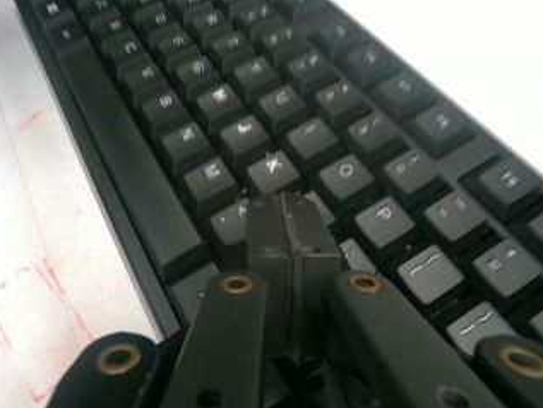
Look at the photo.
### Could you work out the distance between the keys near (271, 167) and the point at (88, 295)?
Looks like 77 millimeters.

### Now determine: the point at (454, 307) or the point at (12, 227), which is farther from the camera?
the point at (12, 227)

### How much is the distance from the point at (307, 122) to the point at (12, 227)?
Roughly 118 millimeters.

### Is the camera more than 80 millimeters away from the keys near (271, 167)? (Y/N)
Y

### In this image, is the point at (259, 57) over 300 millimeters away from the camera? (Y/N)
N

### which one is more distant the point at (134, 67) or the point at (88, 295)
The point at (134, 67), I'd say.

